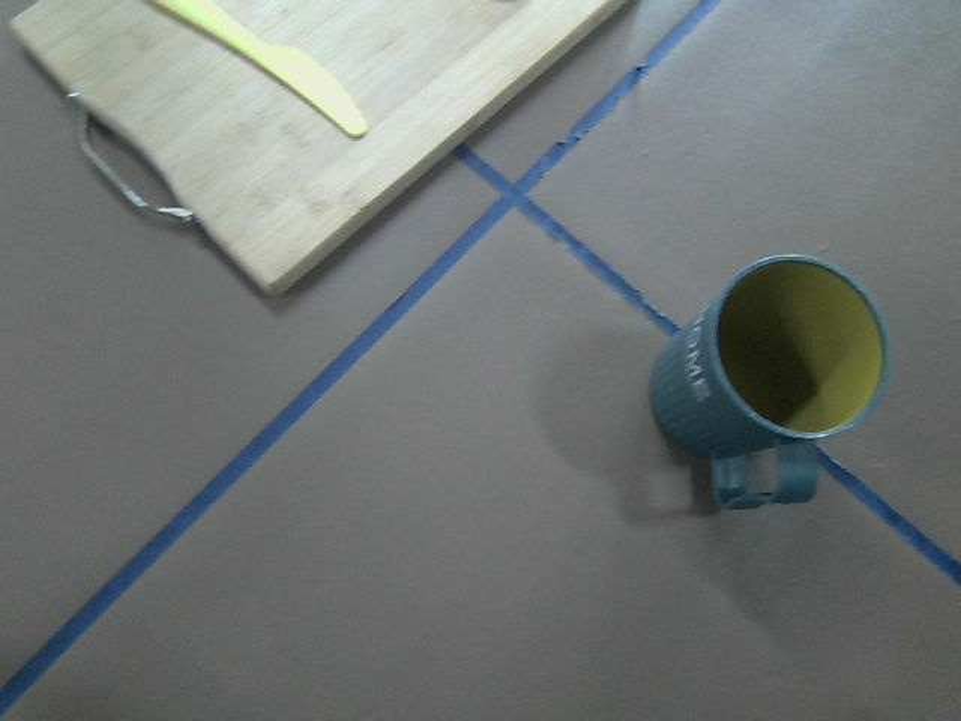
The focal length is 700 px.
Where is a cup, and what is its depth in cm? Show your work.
Pixel: (786, 331)
Endpoints: (703, 454), (867, 295)
Apparent size = √((867 − 703)² + (454 − 295)²) = 228 px
Actual size ≈ 11.1 cm
Depth = focal length × actual size ÷ apparent size = 700 × 11.1 ÷ 228 = 34.1 cm
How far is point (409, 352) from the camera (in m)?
0.39
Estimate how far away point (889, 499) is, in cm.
39.0
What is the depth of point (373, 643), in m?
0.35
